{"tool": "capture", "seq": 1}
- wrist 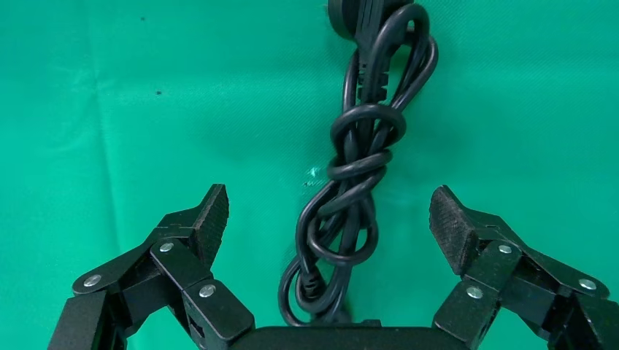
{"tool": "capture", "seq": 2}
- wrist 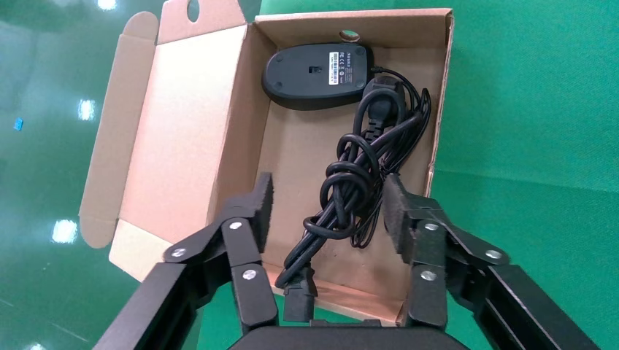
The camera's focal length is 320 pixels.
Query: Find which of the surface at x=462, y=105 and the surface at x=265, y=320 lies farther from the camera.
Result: the surface at x=462, y=105
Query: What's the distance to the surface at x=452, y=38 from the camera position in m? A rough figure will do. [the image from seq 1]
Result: 0.18 meters
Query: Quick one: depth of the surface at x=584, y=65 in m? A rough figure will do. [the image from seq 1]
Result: 0.18 meters
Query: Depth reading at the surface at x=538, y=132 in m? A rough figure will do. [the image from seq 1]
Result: 0.19 meters
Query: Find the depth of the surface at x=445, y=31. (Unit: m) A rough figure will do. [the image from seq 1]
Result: 0.18 meters
